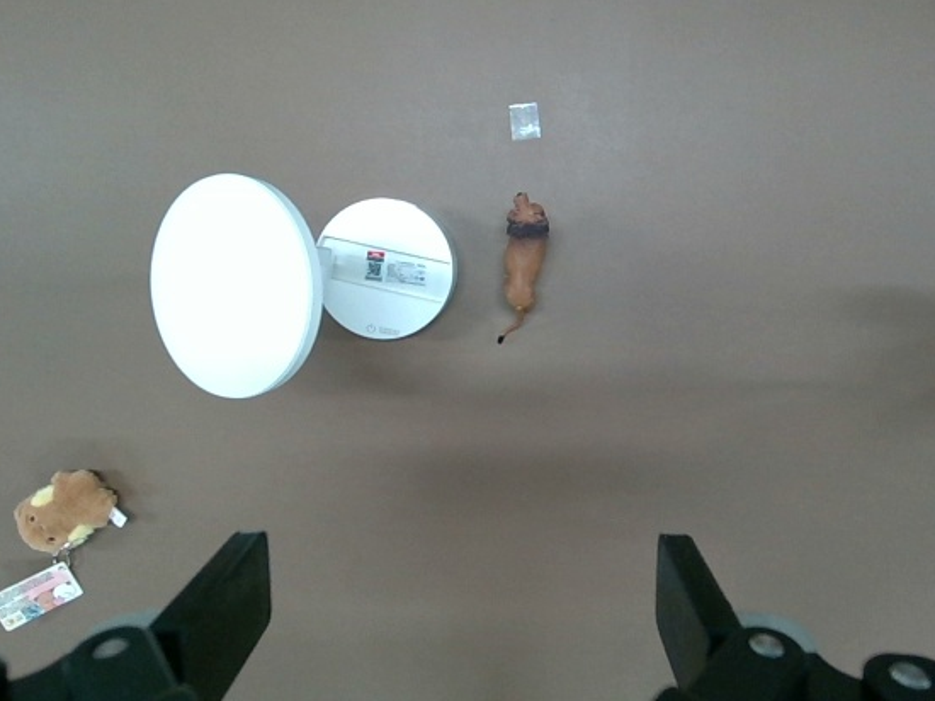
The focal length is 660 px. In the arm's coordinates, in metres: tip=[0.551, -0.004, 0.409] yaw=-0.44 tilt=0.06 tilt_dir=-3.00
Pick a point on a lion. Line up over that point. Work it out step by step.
Lion: at (524, 262)
Spot straight below the gripper: (518, 314)
Error right in the image ≈ 0.007 m
Error up in the image ≈ 0.048 m
Image right, in the arm's axes = (cos(yaw), sin(yaw)) = (cos(-0.44), sin(-0.44)) = (0.905, -0.426)
Image up, in the arm's axes = (-sin(yaw), cos(yaw)) = (0.426, 0.905)
Move = error right × image right + error up × image up = 0.007 × (0.905, -0.426) + 0.048 × (0.426, 0.905) = (0.027, 0.040) m
Target = tip + move = (0.551, -0.004) + (0.027, 0.040) = (0.578, 0.036) m
Distance to move = √(0.027² + 0.040²) = 0.048 m
Lined up to begin with (within 0.02 m)? 0.048 ≥ 0.02, so no
